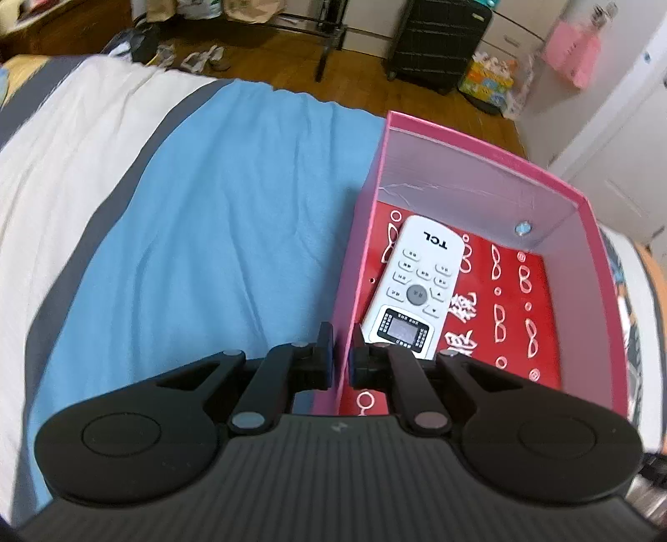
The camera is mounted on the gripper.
- Looking at this photo, is the dark suitcase at x=438, y=37 farther from the camera than the pink box at x=479, y=154? Answer yes or no.
- yes
- How do the white TCL remote at x=417, y=284 and the spot at x=115, y=115 compare, which is closer to the camera?
- the white TCL remote at x=417, y=284
- How far are the pink box at x=479, y=154 and the white TCL remote at x=417, y=284 from each other?
- 0.127 meters
- Depth reading at the spot at x=569, y=73?
- 0.862 meters
- Calculate the distance from the dark suitcase at x=438, y=37 to the spot at x=355, y=485.
- 1.488 meters
- Assess if the spot at x=355, y=485 is at a larger distance from the camera than the bedspread at x=208, y=208. Answer yes or no.
- no
- I'd like the distance from the camera to the spot at x=263, y=239.
- 0.269 meters
